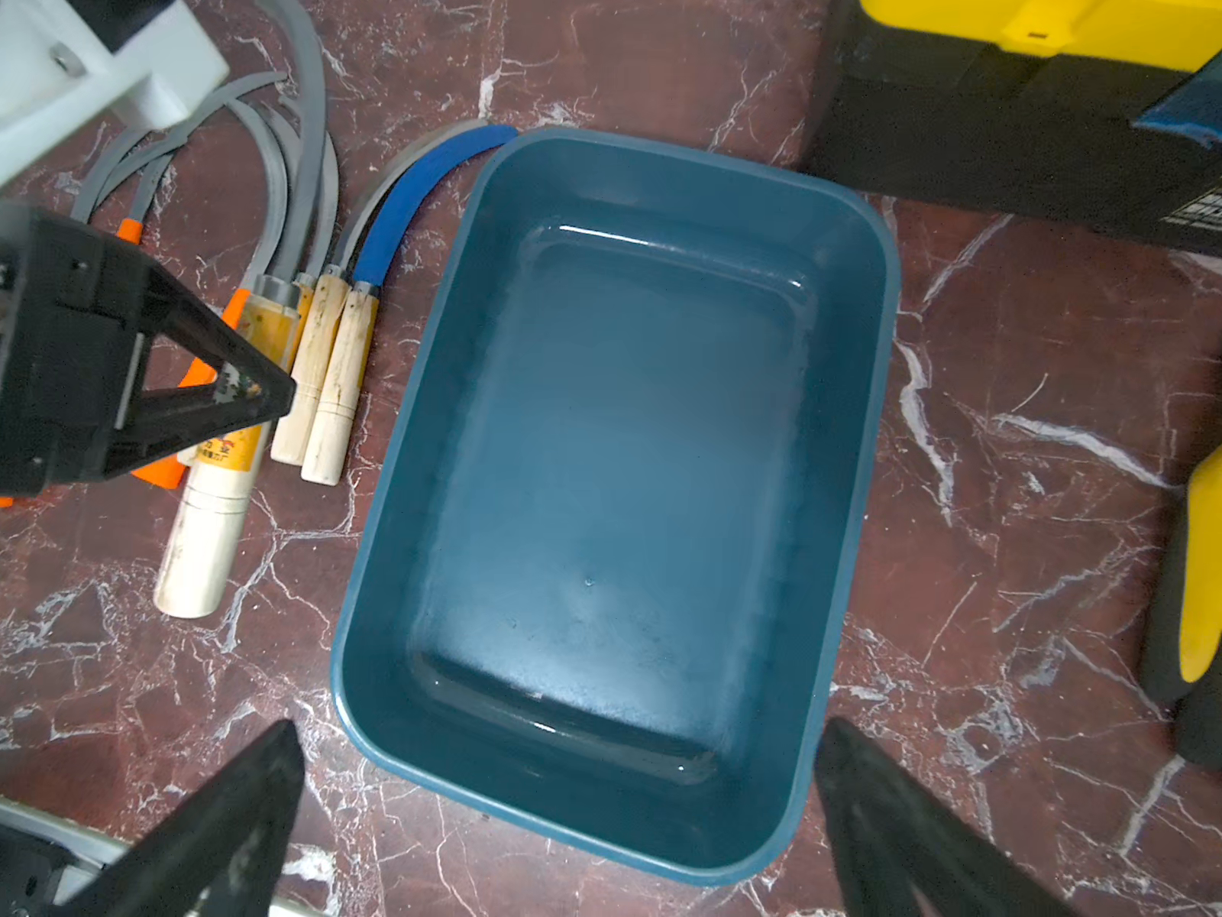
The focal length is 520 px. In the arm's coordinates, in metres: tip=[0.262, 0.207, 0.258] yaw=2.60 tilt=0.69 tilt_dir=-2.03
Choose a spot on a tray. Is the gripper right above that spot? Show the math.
Tray: pixel (627, 475)
Where the gripper would land: (582, 627)
Offset right in the picture ≈ 0.031 m
Offset up in the picture ≈ 0.091 m
Picture right, in the arm's axes = (cos(yaw), sin(yaw)) = (cos(2.60), sin(2.60)) = (-0.857, 0.516)
Picture up, in the arm's axes = (-sin(yaw), cos(yaw)) = (-0.516, -0.857)
Move = offset right × picture right + offset up × picture up = 0.031 × (-0.857, 0.516) + 0.091 × (-0.516, -0.857) = (-0.074, -0.062) m
Target = tip + move = (0.262, 0.207) + (-0.074, -0.062) = (0.188, 0.145) m
Length of the move = √((-0.074)² + (-0.062)²) = 0.097 m
Lined up (within 0.02 m)? 0.097 ≥ 0.02, so no
